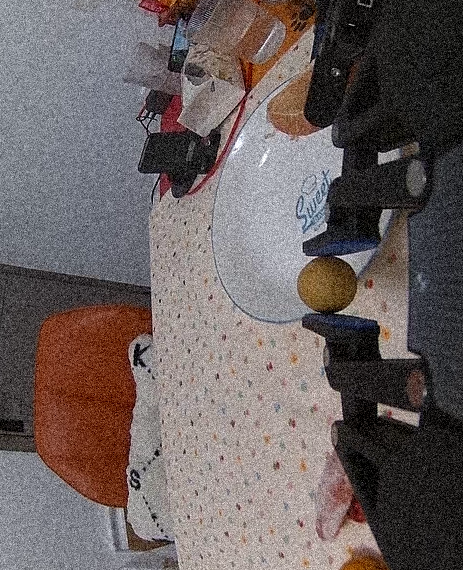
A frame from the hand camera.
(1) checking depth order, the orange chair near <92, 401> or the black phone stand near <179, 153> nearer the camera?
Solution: The black phone stand, it seems.
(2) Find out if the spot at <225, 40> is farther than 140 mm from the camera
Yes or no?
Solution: Yes
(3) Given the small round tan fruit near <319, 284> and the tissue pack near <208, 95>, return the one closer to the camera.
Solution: The small round tan fruit, it seems.
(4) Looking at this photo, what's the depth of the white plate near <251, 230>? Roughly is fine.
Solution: About 330 mm from the camera.
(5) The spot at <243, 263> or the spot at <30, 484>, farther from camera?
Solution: It's the spot at <30, 484>.
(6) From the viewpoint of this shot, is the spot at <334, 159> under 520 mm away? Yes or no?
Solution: Yes
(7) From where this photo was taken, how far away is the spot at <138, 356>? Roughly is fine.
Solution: Around 690 mm.
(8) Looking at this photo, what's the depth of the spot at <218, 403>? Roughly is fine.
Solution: Somewhere near 367 mm.
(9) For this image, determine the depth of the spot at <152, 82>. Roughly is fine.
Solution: Roughly 509 mm.
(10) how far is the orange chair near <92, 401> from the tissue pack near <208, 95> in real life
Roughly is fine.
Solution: 682 mm
